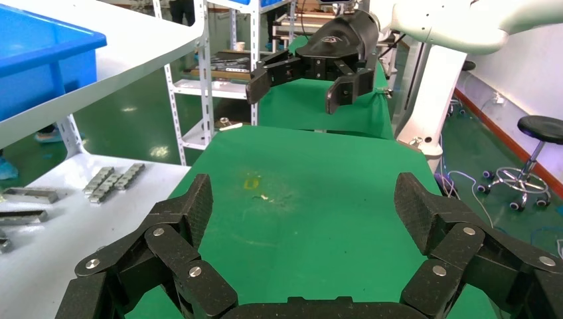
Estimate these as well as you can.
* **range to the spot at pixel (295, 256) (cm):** 49.3
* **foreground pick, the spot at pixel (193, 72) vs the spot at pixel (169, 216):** spot at pixel (169, 216)
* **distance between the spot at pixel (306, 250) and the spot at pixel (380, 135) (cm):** 90.4
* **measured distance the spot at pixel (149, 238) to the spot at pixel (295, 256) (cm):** 41.7
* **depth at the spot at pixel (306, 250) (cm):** 50.3
